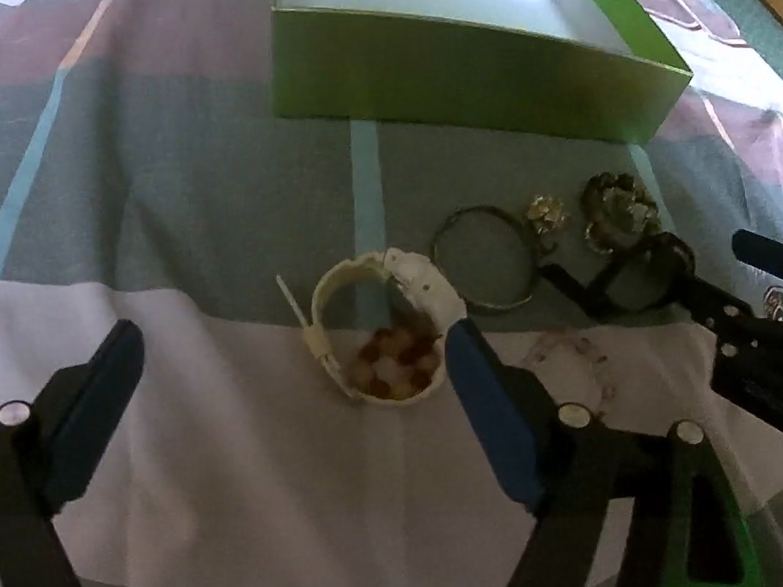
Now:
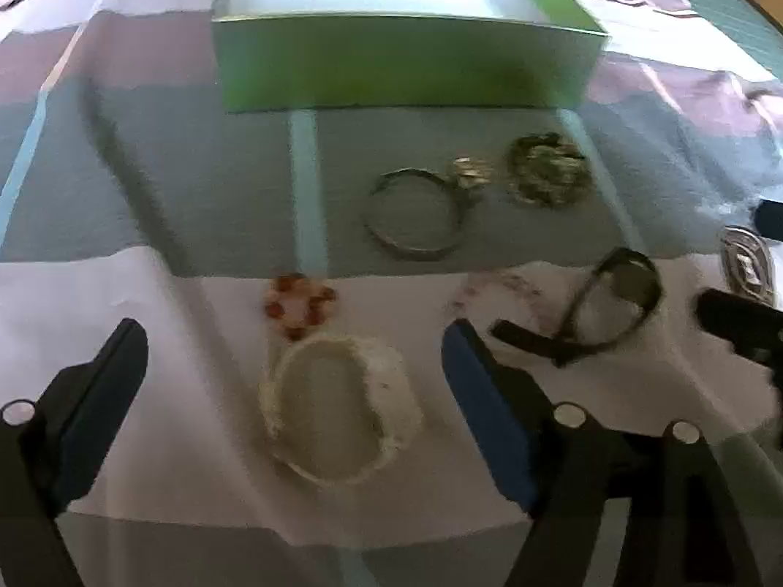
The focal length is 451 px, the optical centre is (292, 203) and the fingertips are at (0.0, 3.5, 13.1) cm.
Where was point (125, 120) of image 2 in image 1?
[155, 114]
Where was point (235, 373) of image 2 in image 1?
[276, 438]
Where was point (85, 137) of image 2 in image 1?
[107, 132]
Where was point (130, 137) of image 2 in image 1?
[160, 137]
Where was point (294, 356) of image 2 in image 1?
[346, 422]
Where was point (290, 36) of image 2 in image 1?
[353, 35]
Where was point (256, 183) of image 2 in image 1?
[309, 208]
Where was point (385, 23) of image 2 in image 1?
[458, 31]
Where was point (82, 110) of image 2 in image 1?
[105, 98]
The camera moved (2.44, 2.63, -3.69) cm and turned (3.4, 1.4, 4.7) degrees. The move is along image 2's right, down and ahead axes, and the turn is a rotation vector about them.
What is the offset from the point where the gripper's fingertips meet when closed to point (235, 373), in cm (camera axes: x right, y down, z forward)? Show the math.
Match in image 1: (276, 438)
Lens distortion: too large to triangulate
Depth ≈ 18.7 cm
Right of the camera ≈ -2.5 cm
Down from the camera ≈ 7.5 cm
From the fingertips = (right, down, depth) − fingertips = (-2.5, 7.5, 18.7) − (0.0, 3.5, 13.1) = (-2.5, 4.0, 5.6) cm
Between the fingers? no
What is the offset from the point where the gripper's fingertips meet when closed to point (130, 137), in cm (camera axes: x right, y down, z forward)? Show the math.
Match in image 1: (160, 137)
Lens distortion: small
With the camera's turn undone = (160, 137) rotated by (-3.4, -1.4, -4.7) degrees = (145, 175)
Disparity in y = 175 − 137 = 38 px
Pixels from centre = 175 − 203 = -28 px
Depth = (focal length × move down − pixels from centre × move ahead) / disparity = (451 × 2.63 − (-28) × (-3.69)) / 38 = (1186.13 − 103.32) / 38 = 1082.81 / 38 = 28.5 cm
Right of the camera ≈ -10.8 cm
Down from the camera ≈ -4.4 cm
From the fingertips = (right, down, depth) − fingertips = (-10.8, -4.4, 28.5) − (0.0, 3.5, 13.1) = (-10.8, -7.9, 15.4) cm
Between the fingers? no
